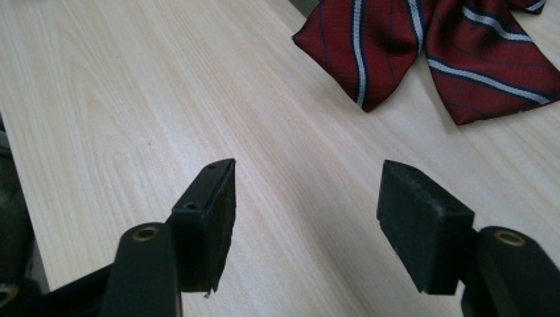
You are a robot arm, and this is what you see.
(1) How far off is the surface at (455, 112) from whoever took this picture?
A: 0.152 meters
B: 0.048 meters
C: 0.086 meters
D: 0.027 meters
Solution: A: 0.152 meters
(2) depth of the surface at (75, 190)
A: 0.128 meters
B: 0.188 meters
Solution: B: 0.188 meters
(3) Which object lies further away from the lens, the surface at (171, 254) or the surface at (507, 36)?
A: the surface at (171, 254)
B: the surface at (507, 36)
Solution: B: the surface at (507, 36)
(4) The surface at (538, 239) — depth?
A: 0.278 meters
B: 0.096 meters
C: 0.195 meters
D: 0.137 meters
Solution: D: 0.137 meters
